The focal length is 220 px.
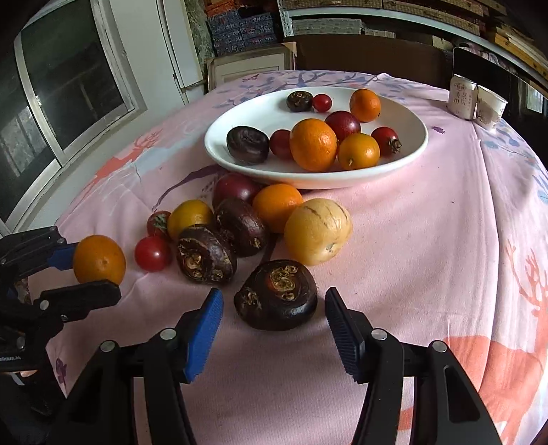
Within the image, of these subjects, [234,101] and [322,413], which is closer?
[322,413]

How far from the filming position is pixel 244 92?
47.6 centimetres

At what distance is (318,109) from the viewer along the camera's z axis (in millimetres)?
285

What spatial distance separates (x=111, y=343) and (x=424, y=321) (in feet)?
0.521

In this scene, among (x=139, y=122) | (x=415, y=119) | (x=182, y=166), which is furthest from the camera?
(x=139, y=122)

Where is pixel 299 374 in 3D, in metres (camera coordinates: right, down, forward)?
(0.013, 0.079, 0.094)

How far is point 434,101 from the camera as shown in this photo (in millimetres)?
336

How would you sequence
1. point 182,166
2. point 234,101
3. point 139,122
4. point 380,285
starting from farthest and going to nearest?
point 139,122 > point 234,101 > point 182,166 > point 380,285

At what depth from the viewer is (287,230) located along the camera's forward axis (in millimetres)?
127

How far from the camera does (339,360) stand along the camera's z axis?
0.311ft

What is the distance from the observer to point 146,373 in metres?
0.048

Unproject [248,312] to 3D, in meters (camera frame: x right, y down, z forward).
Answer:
(-0.014, 0.047, 0.107)

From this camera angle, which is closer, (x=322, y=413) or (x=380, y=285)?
(x=322, y=413)

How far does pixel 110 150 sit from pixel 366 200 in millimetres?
1310

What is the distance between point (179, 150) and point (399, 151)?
296 mm

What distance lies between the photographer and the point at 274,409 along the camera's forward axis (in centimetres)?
8.1

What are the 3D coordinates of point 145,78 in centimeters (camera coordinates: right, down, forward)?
(-78.5, -90.3, 94.9)

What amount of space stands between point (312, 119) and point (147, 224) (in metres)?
0.167

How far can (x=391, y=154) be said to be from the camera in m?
0.181

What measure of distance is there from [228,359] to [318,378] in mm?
52

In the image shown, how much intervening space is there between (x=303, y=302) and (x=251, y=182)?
9.7 centimetres

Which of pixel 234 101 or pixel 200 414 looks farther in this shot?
pixel 234 101

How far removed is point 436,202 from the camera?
15.7cm
